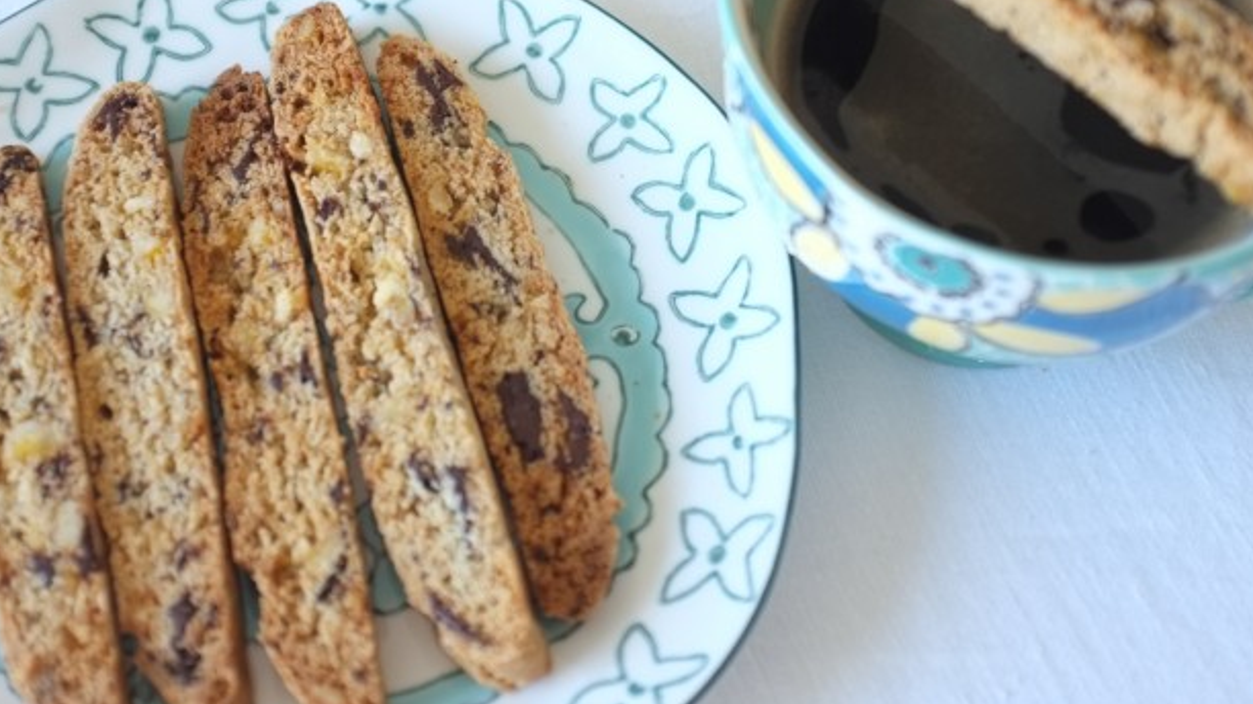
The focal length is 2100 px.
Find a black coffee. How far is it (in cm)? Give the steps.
Pixel: (983, 117)
Edge pixels: (783, 13), (1227, 234)
Apparent size = √((1227 - 783)² + (234 - 13)²) = 496 px
True size ≈ 7.7 cm
Depth = focal length × true size / apparent size = 2100 × 7.7 / 496 = 32.6 cm
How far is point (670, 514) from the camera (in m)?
0.320
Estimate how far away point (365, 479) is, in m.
0.325
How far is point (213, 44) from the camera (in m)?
0.370
